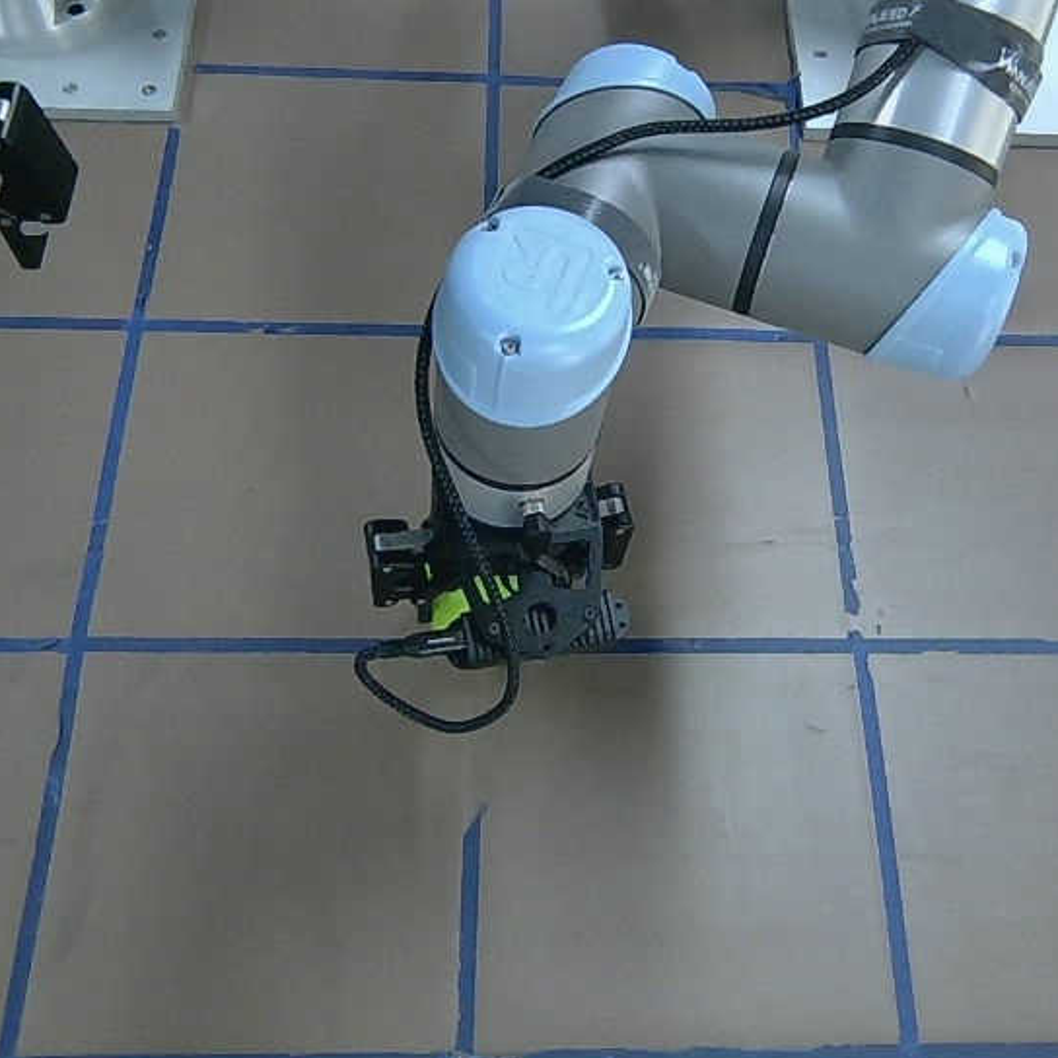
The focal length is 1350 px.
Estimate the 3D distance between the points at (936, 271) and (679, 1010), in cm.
43.9
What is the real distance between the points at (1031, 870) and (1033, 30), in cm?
48.9
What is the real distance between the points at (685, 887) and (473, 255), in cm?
43.9
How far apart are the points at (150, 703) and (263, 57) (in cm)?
53.9
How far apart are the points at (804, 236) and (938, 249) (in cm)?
5.6
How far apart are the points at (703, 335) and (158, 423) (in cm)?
38.6
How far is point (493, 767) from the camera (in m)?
0.814
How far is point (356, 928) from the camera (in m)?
0.766
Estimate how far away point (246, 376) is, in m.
0.944
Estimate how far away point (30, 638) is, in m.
0.840
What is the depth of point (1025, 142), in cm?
108.5
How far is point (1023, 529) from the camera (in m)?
0.912
